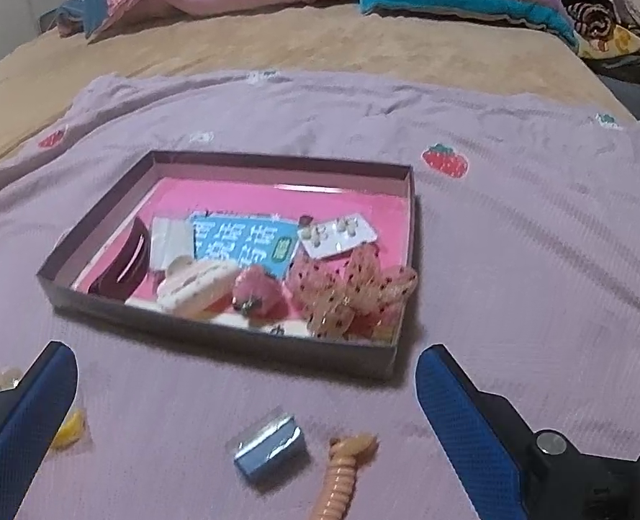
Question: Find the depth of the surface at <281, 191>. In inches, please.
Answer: I'd say 18.5 in.

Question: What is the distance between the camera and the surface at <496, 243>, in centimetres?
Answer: Close to 39.0 cm.

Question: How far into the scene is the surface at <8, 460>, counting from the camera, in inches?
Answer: 2.5 in or so.

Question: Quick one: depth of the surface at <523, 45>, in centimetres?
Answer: Somewhere near 89.0 cm.

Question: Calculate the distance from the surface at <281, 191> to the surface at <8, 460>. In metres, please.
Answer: Somewhere around 0.423 m.

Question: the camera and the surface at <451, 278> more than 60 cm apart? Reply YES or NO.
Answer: NO.

